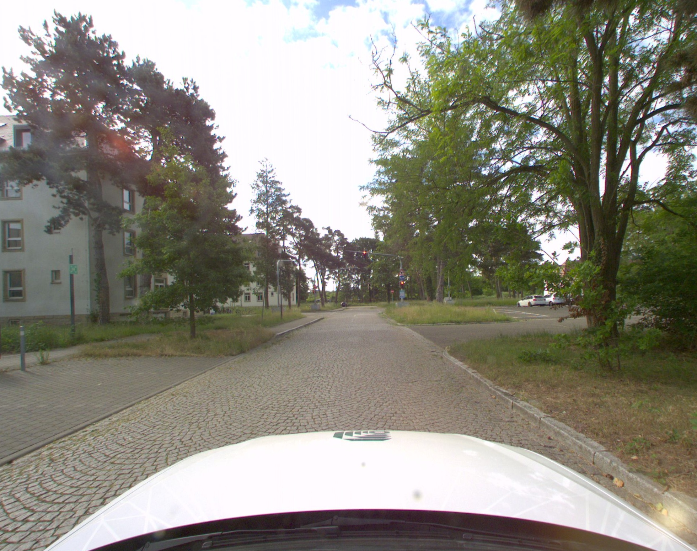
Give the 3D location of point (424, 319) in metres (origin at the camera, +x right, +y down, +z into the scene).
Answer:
(4.60, 2.67, 20.57)

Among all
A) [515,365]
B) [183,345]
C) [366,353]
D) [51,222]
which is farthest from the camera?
[51,222]

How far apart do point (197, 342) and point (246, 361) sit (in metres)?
4.39

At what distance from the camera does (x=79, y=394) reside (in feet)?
20.9

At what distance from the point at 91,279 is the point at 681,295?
30.2 m

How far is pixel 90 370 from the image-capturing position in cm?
875

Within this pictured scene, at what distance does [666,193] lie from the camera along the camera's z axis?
8496mm

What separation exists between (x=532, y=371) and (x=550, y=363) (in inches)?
21.2

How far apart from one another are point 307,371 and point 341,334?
7.95m

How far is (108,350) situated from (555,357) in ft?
40.8

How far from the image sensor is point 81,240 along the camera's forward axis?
24.4 meters

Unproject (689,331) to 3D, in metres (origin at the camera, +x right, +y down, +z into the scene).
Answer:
(6.76, 1.10, 6.60)

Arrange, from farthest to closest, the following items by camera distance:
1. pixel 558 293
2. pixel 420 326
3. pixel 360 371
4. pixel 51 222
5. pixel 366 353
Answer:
pixel 51 222, pixel 420 326, pixel 366 353, pixel 360 371, pixel 558 293

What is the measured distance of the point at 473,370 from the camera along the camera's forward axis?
6756mm

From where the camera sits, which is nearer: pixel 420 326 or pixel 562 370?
pixel 562 370

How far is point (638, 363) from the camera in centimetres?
617

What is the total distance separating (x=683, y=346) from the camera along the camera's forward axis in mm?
7372

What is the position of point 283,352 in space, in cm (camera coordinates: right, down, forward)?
(-202, 240, 1078)

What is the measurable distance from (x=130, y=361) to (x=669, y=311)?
13.5m

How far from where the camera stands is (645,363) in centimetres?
609

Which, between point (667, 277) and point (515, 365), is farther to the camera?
point (667, 277)

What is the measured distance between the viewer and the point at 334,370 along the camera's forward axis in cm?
727

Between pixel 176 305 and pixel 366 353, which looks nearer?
pixel 366 353
